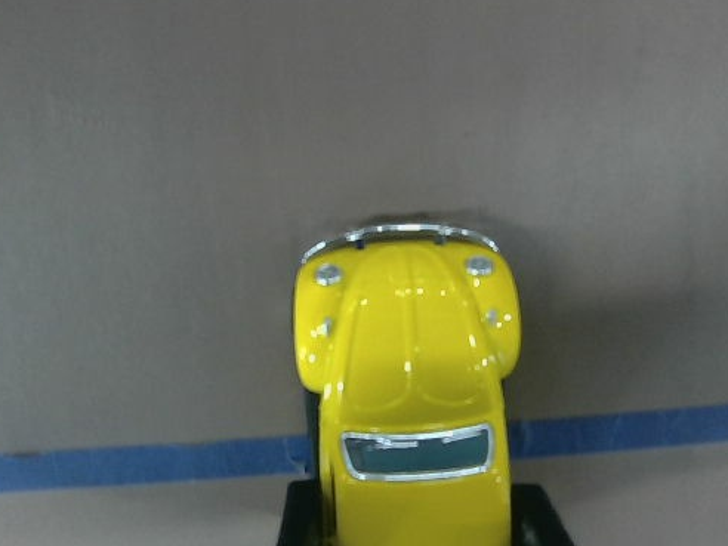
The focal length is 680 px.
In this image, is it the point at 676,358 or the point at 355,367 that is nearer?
the point at 355,367

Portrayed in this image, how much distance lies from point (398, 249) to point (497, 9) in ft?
0.185

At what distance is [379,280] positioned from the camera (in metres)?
0.139

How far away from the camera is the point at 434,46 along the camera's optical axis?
148 millimetres

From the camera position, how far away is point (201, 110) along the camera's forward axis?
14.7 centimetres

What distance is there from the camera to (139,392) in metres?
0.158

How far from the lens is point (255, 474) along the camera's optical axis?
16.4 cm

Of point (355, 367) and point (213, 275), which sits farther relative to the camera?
point (213, 275)

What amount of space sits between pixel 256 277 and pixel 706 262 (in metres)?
0.105

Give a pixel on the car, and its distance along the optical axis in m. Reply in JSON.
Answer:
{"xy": [410, 409], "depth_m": 0.132}

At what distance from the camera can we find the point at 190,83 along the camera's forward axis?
0.146 m

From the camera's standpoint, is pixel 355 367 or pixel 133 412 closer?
pixel 355 367

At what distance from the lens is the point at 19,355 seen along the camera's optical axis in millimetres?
155

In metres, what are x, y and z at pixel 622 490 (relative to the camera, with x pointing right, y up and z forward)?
(0.065, -0.054, 0.171)

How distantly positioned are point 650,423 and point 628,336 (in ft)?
0.077

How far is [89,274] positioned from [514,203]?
9.7 centimetres

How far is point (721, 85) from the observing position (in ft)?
0.503

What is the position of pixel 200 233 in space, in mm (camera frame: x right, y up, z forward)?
(-36, 9, 152)
